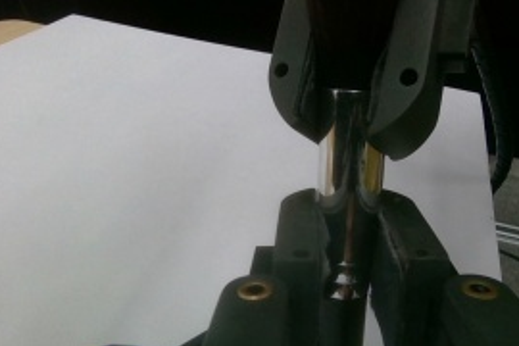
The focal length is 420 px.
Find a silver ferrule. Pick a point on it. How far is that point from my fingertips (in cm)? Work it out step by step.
Where the fingertips would meet: pixel (340, 225), depth ~ 11.4 cm
Silver ferrule: pixel (350, 181), depth ~ 8.6 cm
Ahead = object depth - fingertip depth = 8.6 - 11.4 = -2.8 cm
Right of the fingertips ~ 0.0 cm
Down from the fingertips ~ -1.1 cm
Straight-line distance = sqrt(ahead**2 + right**2 + down**2) = sqrt((-2.8)**2 + 0.0**2 + (-1.1)**2) = 3.0 cm
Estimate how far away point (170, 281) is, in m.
0.229
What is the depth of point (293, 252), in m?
0.078
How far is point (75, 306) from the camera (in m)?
0.211
